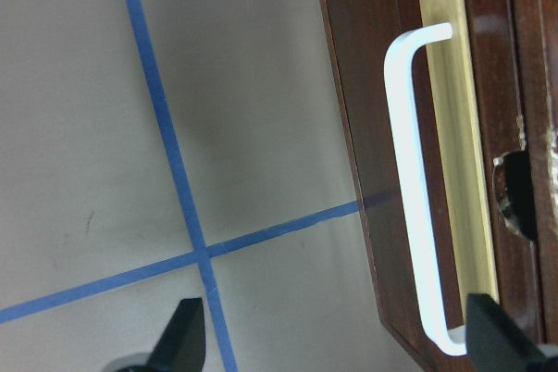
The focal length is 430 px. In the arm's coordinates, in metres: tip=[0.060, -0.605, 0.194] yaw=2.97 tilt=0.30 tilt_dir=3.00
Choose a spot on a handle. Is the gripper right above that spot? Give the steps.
Handle: pixel (403, 47)
Where the gripper would land: (243, 200)
Gap right in the image ≈ 0.047 m
Gap up in the image ≈ 0.098 m
Image right, in the arm's axes = (cos(yaw), sin(yaw)) = (cos(2.97), sin(2.97)) = (-0.985, 0.171)
Image up, in the arm's axes = (-sin(yaw), cos(yaw)) = (-0.171, -0.985)
Move = gap right * image right + gap up * image up = 0.047 * (-0.985, 0.171) + 0.098 * (-0.171, -0.985) = (-0.063, -0.088) m
New position = tip + move = (0.060, -0.605) + (-0.063, -0.088) = (-0.003, -0.693) m
Distance to move = sqrt((-0.063)^2 + (-0.088)^2) = 0.108 m
Lined up (within 0.02 m)? 0.108 >= 0.02, so no
